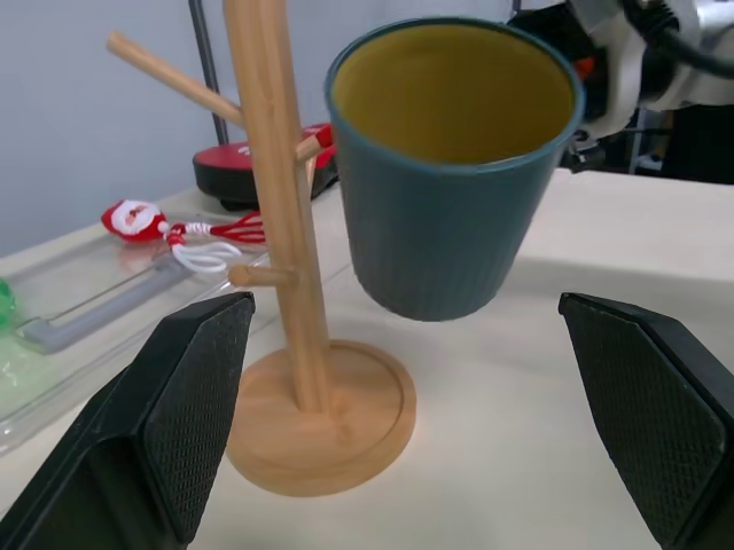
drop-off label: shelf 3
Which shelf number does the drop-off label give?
The drop-off label says shelf 3.
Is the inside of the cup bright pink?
No, the inside of the cup is yellow.
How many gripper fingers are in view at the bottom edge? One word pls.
Two
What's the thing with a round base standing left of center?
It's a wooden stand with pegs sticking out of its post, like a mug tree.
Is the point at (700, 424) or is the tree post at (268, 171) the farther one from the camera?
the tree post at (268, 171)
